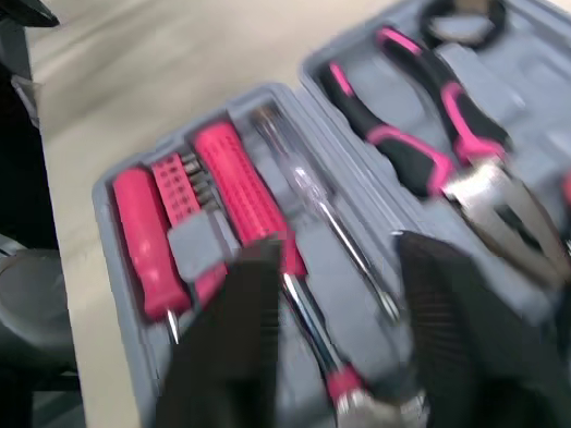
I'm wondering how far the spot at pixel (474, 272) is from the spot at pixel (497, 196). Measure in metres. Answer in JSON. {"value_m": 0.106}
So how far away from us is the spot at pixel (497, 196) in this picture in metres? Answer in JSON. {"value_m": 0.167}
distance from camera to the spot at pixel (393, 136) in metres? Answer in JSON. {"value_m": 0.195}
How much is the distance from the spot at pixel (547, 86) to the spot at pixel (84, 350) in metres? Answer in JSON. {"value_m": 0.253}
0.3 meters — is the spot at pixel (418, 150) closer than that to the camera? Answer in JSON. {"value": true}
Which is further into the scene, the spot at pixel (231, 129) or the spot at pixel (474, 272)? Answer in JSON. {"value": "spot at pixel (231, 129)"}
